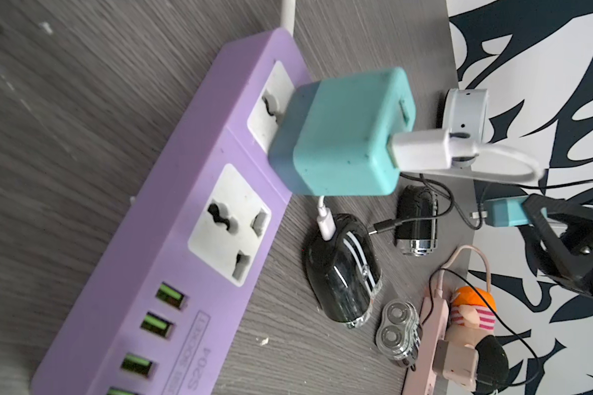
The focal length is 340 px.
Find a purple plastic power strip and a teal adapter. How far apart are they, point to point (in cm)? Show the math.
Purple plastic power strip: at (147, 258), depth ≈ 10.4 cm
Teal adapter: at (344, 116), depth ≈ 12.0 cm
Gap in the image plane ≈ 8.0 cm
Depth gap = 12.0 - 10.4 = 1.6 cm
Straight-line distance = √(gap in the image plane² + depth gap²) = √(8.0² + 1.6²) = 8.2 cm
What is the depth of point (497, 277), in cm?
79.5
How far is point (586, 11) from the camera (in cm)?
42.9
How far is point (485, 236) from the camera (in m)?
0.84
